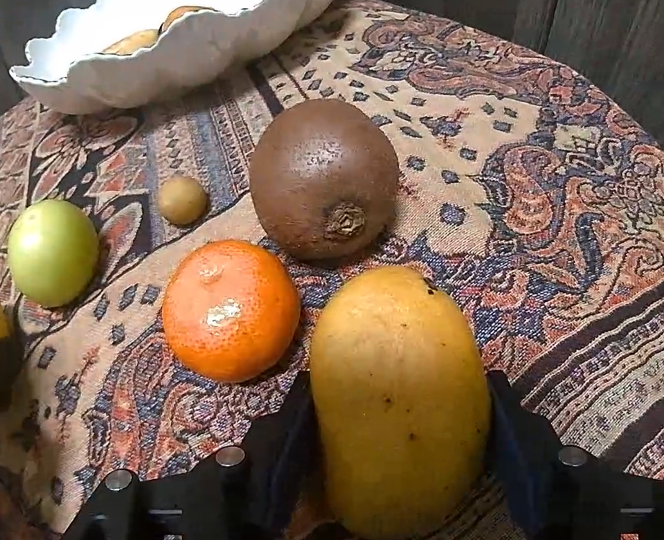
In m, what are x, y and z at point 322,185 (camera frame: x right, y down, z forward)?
(-0.003, -0.027, 0.124)

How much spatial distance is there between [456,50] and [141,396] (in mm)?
272

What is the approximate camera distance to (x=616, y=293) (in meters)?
0.128

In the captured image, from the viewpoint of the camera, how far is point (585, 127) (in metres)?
0.179

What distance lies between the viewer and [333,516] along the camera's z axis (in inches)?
3.64

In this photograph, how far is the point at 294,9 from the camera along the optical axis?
205 mm

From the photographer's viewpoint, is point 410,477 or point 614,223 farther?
point 614,223

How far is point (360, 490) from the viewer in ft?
0.281

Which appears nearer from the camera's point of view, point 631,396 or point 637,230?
point 631,396

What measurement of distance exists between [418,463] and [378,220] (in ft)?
0.268

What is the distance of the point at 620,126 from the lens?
0.556ft

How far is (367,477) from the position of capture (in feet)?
0.281

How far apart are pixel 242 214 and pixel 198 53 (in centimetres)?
10.3

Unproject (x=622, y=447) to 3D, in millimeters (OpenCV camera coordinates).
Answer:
(93, 60, 96)

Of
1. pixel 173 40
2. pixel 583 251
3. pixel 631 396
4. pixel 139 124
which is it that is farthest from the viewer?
pixel 139 124

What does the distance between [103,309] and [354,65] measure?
20.0 centimetres

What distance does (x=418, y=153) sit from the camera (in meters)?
0.175

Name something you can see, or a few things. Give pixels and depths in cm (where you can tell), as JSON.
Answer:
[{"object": "small tan fruit", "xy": [184, 200], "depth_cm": 16.6}, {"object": "green apple", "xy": [52, 252]}, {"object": "long yellow mango", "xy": [401, 400], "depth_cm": 9.0}, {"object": "mandarin", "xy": [231, 310], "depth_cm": 11.2}, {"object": "brown kiwi", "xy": [324, 178], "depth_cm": 12.4}]
